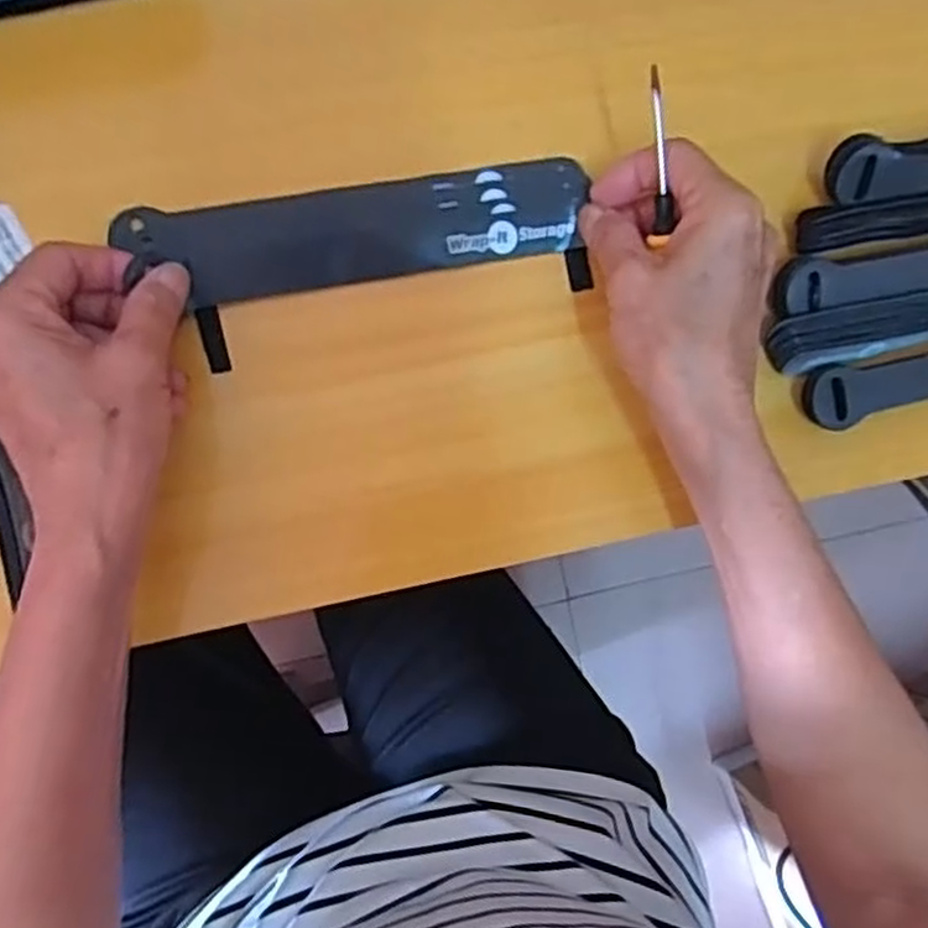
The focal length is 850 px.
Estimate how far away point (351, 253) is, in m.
0.356
